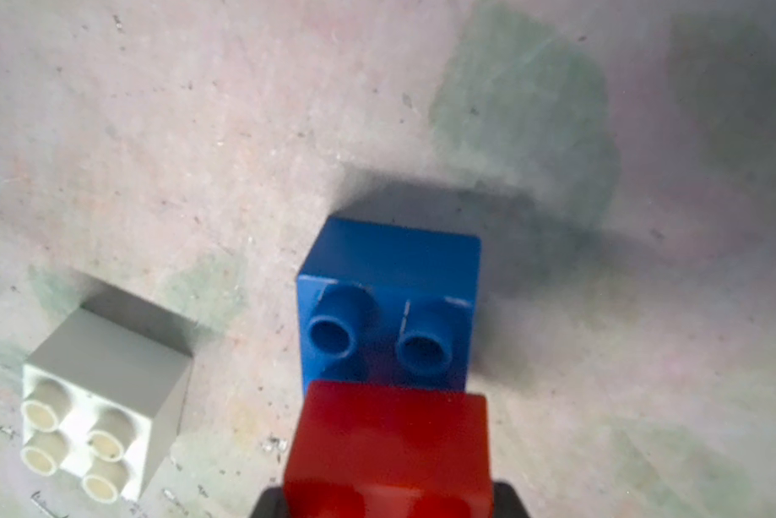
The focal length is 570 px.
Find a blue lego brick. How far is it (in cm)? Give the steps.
Location: (385, 279)
Endpoints: (297, 302), (472, 318)
Span in the image = √((472 − 297)² + (318 − 302)²) = 176 px
True span ≈ 3.1 cm
Depth = focal length × true span ÷ span in the image = 570 × 3.1 ÷ 176 = 10.0 cm
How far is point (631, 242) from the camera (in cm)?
10.6
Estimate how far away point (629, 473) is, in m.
0.130
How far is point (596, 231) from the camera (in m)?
0.107
